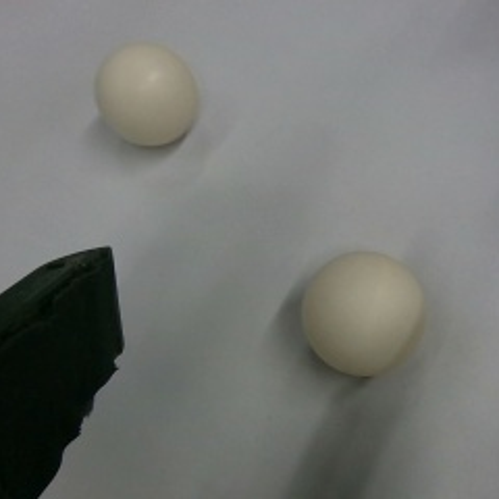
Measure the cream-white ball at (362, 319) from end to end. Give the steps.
Real size ≈ 3.7 cm
Opposite edges: (362, 252), (362, 375)
Size in pixels = 375 - 252 = 123 px
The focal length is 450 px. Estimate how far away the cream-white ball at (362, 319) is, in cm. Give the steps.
Depth = focal length * real size / size in pixels = 450 * 3.7 / 123 = 13.5 cm
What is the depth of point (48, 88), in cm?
21.1
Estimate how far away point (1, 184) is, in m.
0.19
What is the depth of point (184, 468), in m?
0.15
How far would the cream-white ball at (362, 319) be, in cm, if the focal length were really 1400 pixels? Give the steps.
Depth = focal length * real size / size in pixels = 1400 * 3.7 / 123 = 42.1 cm
